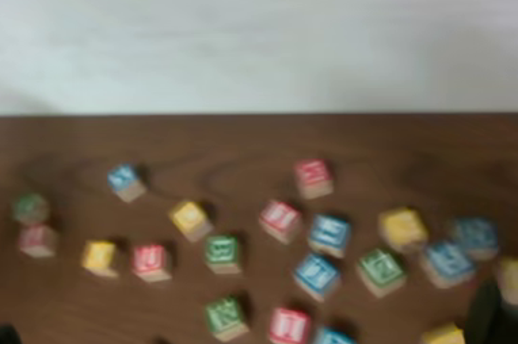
Prompt: Give me the width of the green-faced cube seen at (227, 323), please. Answer in cm. Digits only.
Response: 3.3

Prompt: Camera distance of the yellow-faced cube seen at (444, 343)? Answer in cm. Digits only.
Response: 37.2

